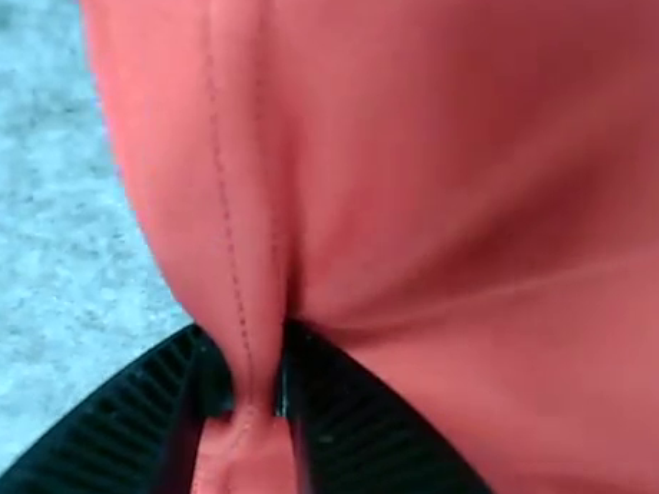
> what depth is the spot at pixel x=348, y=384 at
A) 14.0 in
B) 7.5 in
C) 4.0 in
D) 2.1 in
C
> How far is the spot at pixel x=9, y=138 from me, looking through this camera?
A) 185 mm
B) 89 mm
B
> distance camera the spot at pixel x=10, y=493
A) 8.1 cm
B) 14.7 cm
A
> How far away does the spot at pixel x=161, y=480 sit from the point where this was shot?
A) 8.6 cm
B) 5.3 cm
A
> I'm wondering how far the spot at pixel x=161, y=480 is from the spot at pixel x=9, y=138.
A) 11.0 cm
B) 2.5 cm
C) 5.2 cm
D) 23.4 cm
C
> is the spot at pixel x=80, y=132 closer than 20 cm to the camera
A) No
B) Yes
B
